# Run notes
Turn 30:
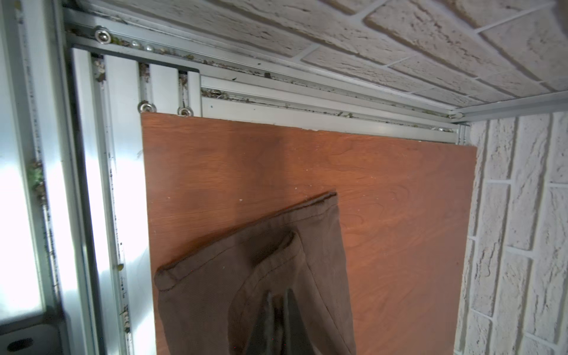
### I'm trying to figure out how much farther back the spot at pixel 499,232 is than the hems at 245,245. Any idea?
28.6 centimetres

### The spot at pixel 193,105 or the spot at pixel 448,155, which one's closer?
The spot at pixel 193,105

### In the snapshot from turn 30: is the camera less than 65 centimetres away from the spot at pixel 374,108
Yes

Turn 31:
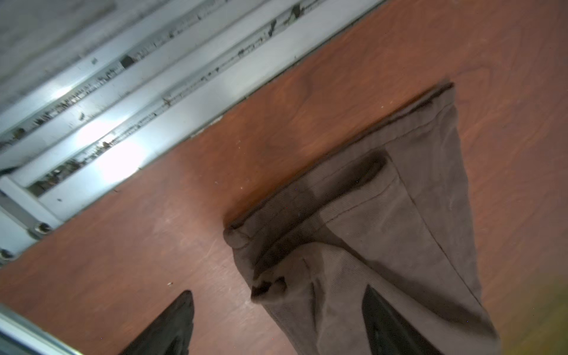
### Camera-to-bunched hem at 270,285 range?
15.2 centimetres

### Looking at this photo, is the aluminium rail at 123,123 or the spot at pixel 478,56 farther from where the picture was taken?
The spot at pixel 478,56

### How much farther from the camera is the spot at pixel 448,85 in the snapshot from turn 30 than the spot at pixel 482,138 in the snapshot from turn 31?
13.8 centimetres

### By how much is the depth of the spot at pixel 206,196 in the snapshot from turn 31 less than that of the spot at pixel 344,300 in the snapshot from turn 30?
14.8 centimetres

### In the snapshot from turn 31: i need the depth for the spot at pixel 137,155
13.3 centimetres

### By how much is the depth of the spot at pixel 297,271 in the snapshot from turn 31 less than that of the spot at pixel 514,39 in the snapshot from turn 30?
5.5 centimetres

